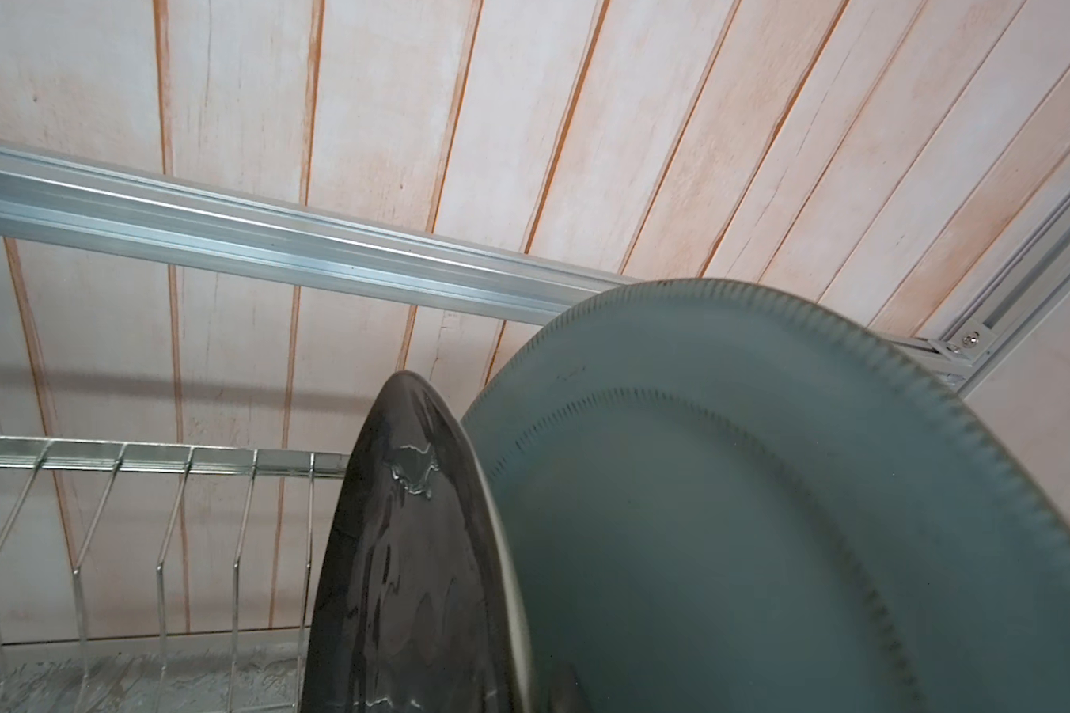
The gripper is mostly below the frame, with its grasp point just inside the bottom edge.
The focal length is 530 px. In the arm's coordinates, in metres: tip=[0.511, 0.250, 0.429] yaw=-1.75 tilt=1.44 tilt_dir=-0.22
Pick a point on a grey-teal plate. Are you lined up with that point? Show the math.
Grey-teal plate: at (855, 646)
Where the gripper would land, going straight down: (508, 695)
Offset right in the picture ≈ 0.060 m
Offset up in the picture ≈ 0.006 m
Picture right, in the arm's axes = (cos(yaw), sin(yaw)) = (cos(-1.75), sin(-1.75)) = (-0.178, -0.984)
Picture up, in the arm's axes = (-sin(yaw), cos(yaw)) = (0.984, -0.178)
Move = offset right × picture right + offset up × picture up = 0.060 × (-0.178, -0.984) + 0.006 × (0.984, -0.178) = (-0.005, -0.060) m
Target = tip + move = (0.511, 0.250) + (-0.005, -0.060) = (0.506, 0.190) m
Length of the move = √((-0.005)² + (-0.060)²) = 0.060 m
Lined up (within 0.02 m)? 0.060 ≥ 0.02, so no
